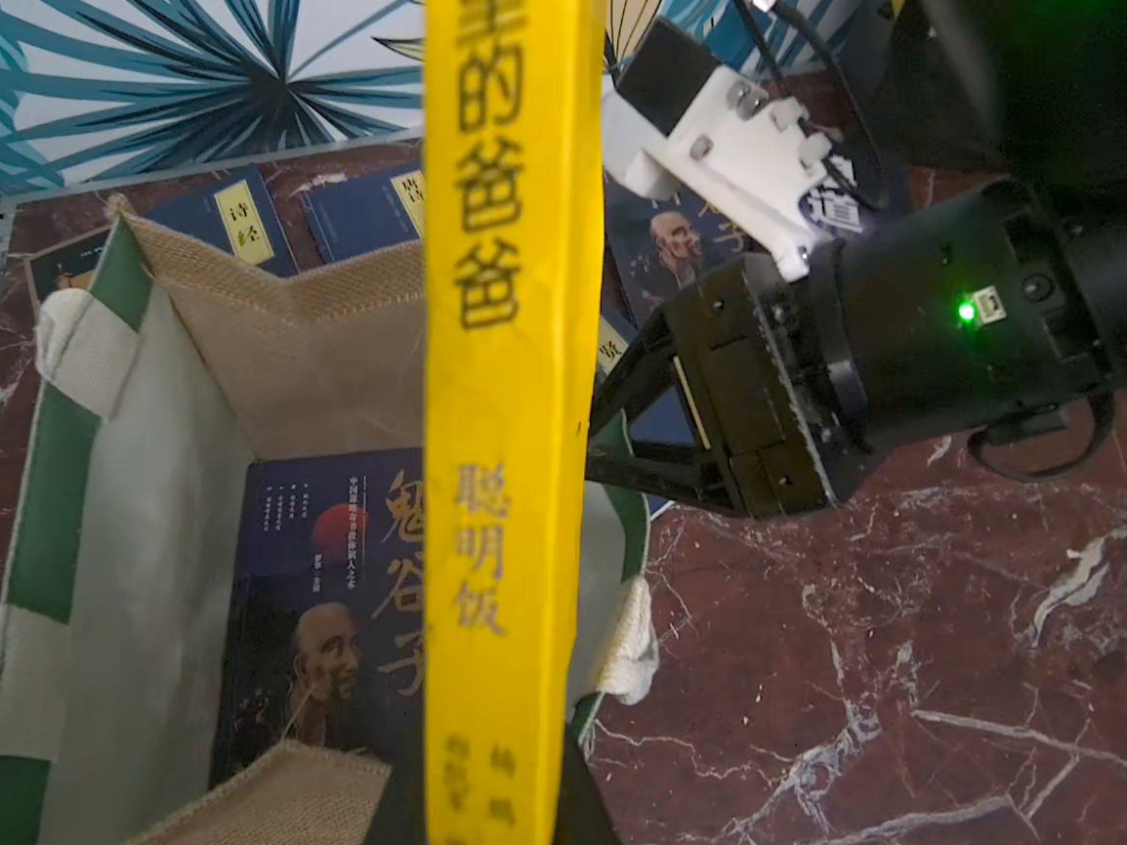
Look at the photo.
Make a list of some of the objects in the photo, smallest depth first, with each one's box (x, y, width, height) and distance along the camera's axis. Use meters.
dark blue book: [212, 448, 213, 335], 0.385 m
dark blue book: [27, 226, 83, 81], 0.560 m
dark blue book: [144, 167, 155, 109], 0.568 m
dark blue book: [302, 168, 122, 96], 0.596 m

